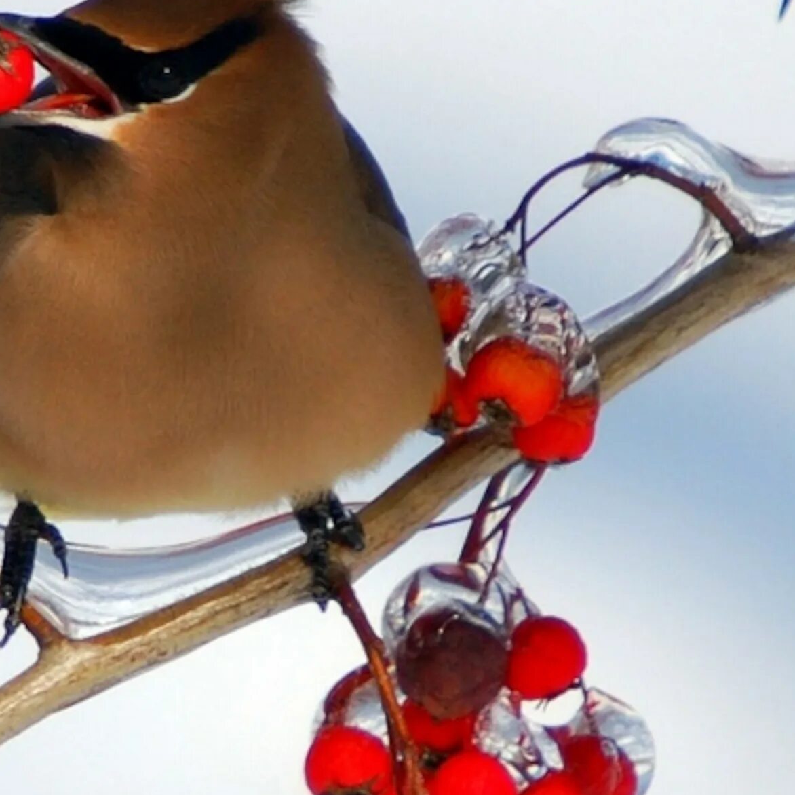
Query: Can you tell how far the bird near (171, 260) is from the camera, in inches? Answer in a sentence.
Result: From the viewpoint of this photo, the bird near (171, 260) is 19.3 in away.
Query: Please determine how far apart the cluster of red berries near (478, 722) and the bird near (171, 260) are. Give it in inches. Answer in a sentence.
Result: The actual distance between the cluster of red berries near (478, 722) and the bird near (171, 260) is close to 3.5 in.
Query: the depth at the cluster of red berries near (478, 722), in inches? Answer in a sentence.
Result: The range from the camera to the cluster of red berries near (478, 722) is 16.9 in.
